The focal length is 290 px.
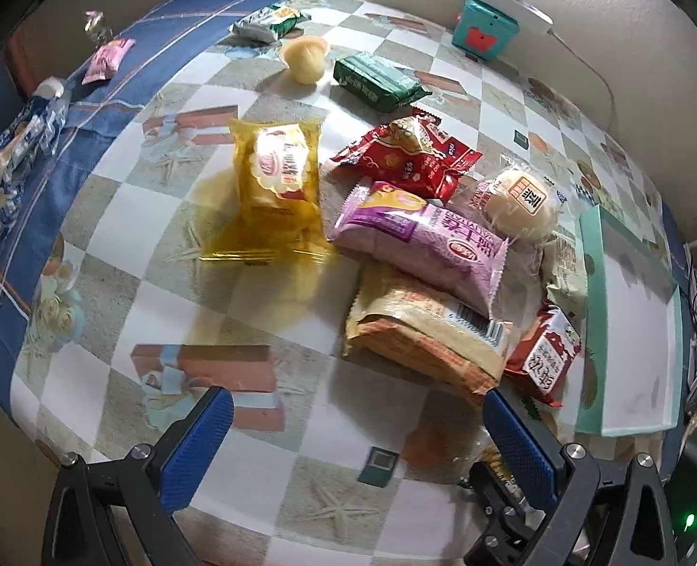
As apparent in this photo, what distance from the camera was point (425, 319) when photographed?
143 millimetres

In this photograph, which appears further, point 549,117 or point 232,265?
point 549,117

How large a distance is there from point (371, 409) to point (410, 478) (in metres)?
0.054

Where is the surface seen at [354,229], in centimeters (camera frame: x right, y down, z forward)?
(0.3, -2.9, 15.6)

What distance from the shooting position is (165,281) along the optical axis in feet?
0.528

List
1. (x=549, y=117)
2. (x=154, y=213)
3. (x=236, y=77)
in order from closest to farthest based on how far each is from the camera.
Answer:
(x=154, y=213)
(x=236, y=77)
(x=549, y=117)

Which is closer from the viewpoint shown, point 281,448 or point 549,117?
point 281,448

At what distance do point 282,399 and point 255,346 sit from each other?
34 millimetres

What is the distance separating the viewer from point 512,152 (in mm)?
248

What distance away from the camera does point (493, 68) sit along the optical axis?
0.305 metres

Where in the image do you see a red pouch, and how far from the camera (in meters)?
(411, 158), 0.177 meters

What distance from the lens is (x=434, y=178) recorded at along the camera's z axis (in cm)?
16.4

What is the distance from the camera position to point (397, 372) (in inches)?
6.70

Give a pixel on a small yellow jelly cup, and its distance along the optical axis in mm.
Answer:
(306, 60), 201 mm

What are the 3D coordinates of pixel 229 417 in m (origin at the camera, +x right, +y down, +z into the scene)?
(-0.049, 0.053, 0.103)

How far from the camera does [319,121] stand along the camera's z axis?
214 millimetres

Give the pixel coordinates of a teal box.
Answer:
[487, 31]

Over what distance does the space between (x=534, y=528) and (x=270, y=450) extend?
23.2 centimetres

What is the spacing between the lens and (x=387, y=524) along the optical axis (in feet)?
0.453

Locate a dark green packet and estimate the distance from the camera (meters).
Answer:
[382, 81], 0.210 meters

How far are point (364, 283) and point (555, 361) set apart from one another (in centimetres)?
14.6
